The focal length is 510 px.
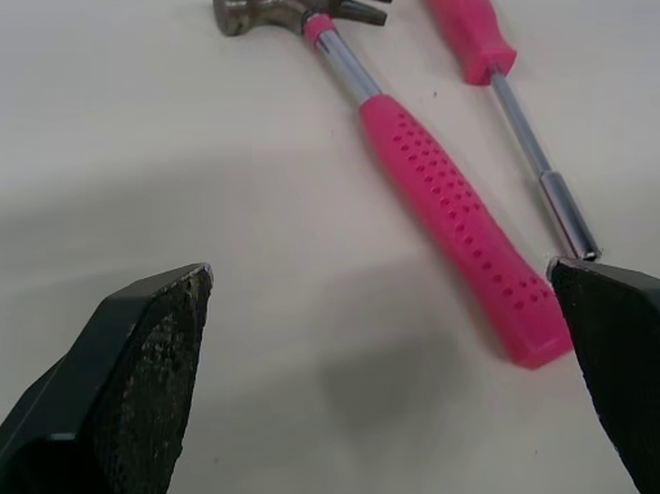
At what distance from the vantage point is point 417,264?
0.457ft

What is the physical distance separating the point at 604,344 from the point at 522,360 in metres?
0.043

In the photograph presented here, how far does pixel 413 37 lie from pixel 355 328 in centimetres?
12.7

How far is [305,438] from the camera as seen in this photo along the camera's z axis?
0.366 ft

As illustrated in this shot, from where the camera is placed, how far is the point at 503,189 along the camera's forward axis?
158 mm

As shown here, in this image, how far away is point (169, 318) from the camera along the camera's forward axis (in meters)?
0.079

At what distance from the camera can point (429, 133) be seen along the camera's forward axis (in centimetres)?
17.1

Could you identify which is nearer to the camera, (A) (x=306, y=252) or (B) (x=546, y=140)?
(A) (x=306, y=252)

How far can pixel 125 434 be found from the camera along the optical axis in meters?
0.064

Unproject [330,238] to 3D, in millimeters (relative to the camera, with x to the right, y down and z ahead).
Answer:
(0, -2, 139)

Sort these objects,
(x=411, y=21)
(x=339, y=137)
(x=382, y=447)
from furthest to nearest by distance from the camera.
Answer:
(x=411, y=21), (x=339, y=137), (x=382, y=447)

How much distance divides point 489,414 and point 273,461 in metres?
0.052

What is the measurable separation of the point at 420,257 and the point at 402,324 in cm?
2.2

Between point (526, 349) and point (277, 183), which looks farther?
point (277, 183)

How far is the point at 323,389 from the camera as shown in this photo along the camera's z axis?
0.118m

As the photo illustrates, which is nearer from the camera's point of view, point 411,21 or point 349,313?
point 349,313

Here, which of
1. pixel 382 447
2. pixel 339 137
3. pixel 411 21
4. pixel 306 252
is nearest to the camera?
pixel 382 447

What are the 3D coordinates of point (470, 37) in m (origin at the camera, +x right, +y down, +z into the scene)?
(0.054, -0.080, 0.187)

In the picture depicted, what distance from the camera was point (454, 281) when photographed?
141 mm

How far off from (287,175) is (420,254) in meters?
0.045

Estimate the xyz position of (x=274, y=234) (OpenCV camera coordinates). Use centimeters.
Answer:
(-1.5, -0.3, 13.7)

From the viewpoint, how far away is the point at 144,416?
0.227ft

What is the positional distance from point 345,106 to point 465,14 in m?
0.067
